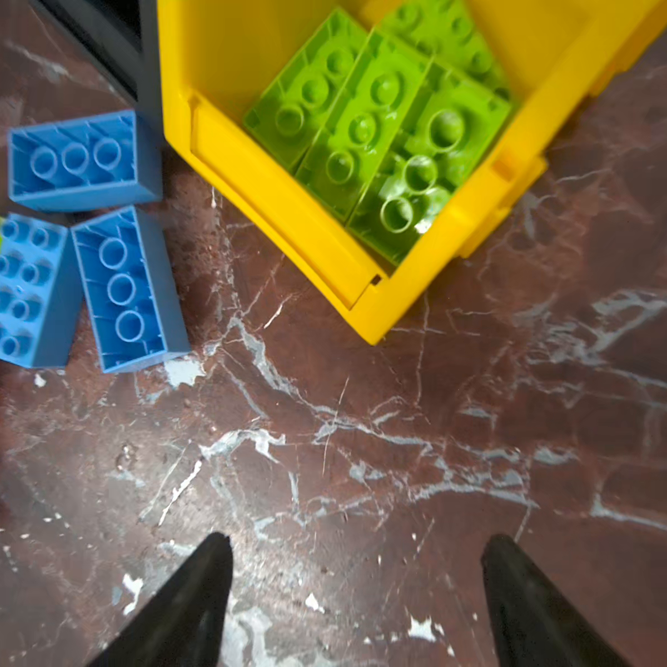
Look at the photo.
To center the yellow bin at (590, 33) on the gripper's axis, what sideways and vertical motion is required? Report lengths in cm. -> right by 6.0 cm and up by 10.9 cm
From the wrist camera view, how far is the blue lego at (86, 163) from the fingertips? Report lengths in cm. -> 19.1 cm
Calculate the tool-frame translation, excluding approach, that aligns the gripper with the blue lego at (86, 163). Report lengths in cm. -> left by 12.4 cm and up by 7.7 cm
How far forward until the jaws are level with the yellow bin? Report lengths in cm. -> 5.6 cm
